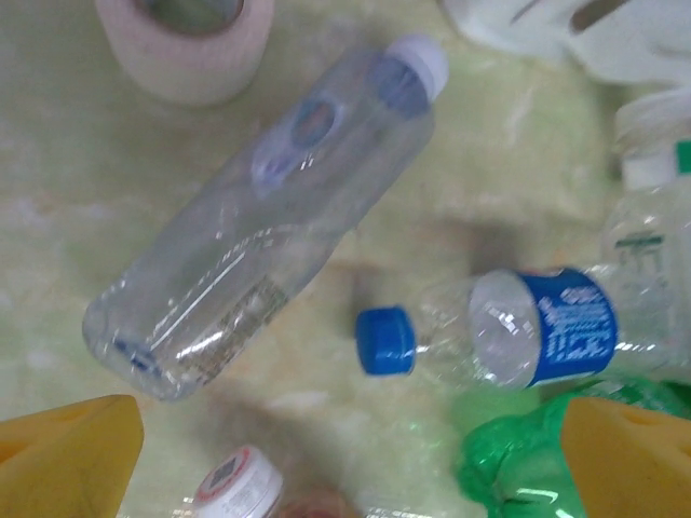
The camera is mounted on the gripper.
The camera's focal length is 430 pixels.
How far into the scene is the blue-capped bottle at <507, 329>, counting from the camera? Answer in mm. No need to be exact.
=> 181
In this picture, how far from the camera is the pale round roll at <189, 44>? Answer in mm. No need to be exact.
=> 158
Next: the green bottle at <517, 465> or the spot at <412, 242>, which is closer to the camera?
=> green bottle at <517, 465>
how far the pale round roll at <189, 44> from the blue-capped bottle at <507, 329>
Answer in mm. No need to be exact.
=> 171
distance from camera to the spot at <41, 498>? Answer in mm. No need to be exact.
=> 65
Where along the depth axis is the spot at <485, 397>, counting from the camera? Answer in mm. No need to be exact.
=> 235
